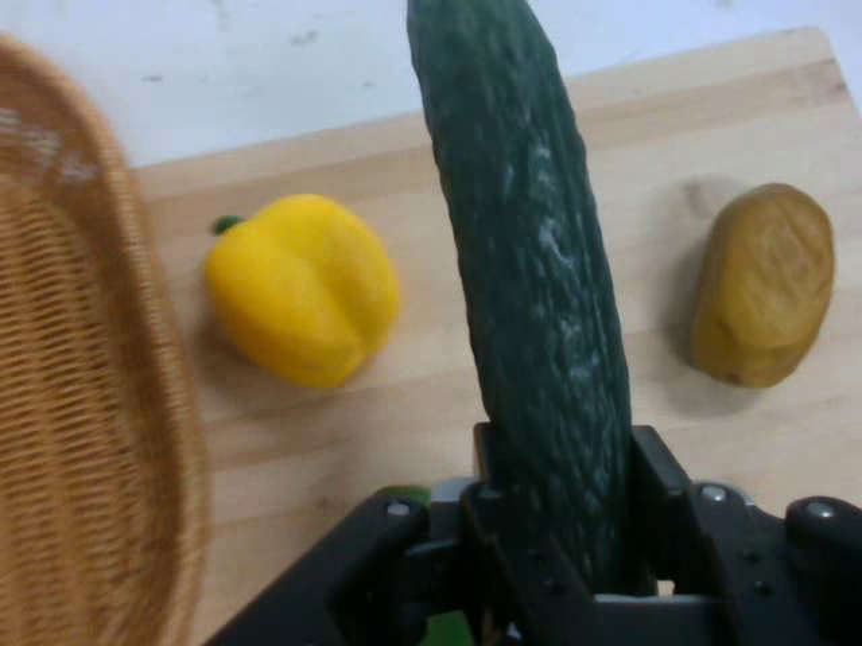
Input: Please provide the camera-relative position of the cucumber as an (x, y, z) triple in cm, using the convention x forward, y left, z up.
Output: (15.1, -1.9, 1.0)
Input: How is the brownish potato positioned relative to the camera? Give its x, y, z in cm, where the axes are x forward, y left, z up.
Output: (33.0, -13.2, 1.5)
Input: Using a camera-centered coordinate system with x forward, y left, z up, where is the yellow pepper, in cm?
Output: (32.5, 5.1, 1.4)
